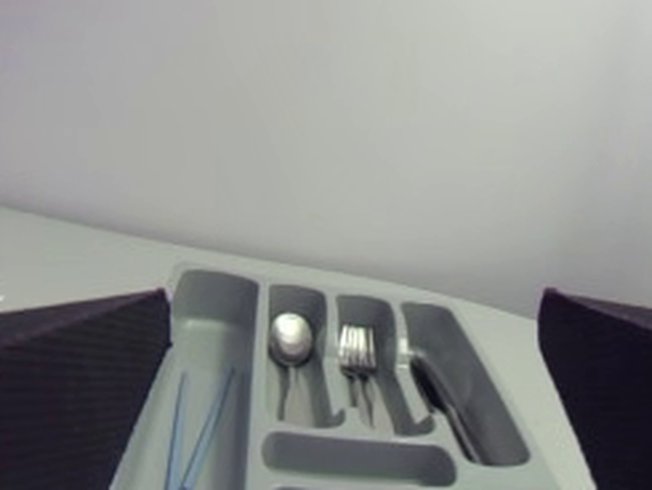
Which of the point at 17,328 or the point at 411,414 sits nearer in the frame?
the point at 17,328

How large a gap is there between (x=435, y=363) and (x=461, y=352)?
4.0 cm

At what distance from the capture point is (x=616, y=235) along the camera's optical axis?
0.876 m

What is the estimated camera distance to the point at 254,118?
777 millimetres

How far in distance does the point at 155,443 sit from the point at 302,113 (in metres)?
0.500

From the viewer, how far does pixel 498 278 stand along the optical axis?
87.8 centimetres

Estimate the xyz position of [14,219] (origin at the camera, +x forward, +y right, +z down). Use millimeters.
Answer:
(732, -415, -21)

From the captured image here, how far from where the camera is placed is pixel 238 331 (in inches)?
22.93

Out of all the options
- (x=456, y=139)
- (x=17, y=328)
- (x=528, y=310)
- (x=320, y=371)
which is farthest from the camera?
(x=528, y=310)

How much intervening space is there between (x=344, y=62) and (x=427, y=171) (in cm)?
18.7

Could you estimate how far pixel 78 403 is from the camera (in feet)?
0.244

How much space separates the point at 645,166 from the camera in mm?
843

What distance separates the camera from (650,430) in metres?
0.067

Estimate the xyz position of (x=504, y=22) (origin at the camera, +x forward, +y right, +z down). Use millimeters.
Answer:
(760, 243, -299)

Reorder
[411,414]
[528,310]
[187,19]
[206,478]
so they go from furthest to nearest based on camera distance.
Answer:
[528,310] → [187,19] → [411,414] → [206,478]

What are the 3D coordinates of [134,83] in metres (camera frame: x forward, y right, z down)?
(0.750, -0.255, -0.205)

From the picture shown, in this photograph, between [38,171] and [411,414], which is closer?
[411,414]

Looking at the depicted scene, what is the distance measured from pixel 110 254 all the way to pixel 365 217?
0.344m

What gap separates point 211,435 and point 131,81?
0.509 metres

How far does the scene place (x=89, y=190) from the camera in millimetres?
790

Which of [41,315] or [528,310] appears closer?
[41,315]

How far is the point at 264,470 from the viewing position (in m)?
0.342

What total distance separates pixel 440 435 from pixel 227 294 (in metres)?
0.265
